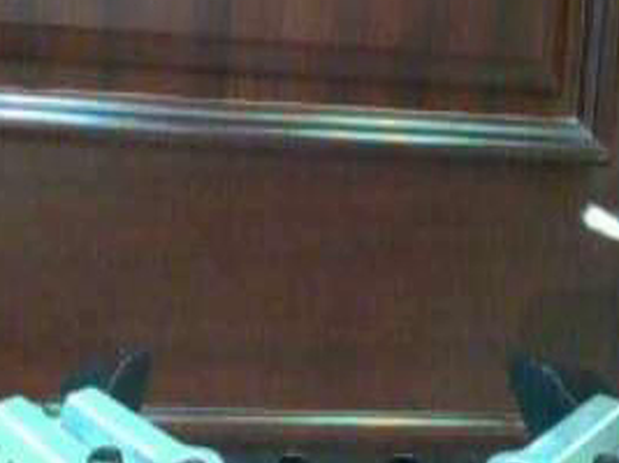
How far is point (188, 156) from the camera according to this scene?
401mm

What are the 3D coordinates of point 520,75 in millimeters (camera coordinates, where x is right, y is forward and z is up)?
(117, 417, 66)

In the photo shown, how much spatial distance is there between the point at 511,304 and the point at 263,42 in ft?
0.602

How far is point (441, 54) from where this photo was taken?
40.8 cm

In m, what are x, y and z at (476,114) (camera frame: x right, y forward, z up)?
(0.092, 0.419, 0.050)

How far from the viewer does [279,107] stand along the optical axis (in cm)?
40.2

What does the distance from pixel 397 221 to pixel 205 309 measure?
11.3cm

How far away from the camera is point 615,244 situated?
0.444m

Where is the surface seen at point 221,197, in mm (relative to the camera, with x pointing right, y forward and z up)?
(-48, 408, 14)

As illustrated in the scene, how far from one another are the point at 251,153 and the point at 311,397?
11.3 centimetres

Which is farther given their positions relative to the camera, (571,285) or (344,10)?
(571,285)

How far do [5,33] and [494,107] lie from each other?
0.865 ft

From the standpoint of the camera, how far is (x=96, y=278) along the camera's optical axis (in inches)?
16.05

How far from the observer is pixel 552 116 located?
0.424 metres

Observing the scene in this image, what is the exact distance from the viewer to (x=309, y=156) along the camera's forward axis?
41.0 centimetres

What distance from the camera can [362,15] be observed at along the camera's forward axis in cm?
39.7

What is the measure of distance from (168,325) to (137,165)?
2.73 inches

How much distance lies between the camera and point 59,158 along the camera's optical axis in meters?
0.391

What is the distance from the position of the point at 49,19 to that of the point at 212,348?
15.9cm
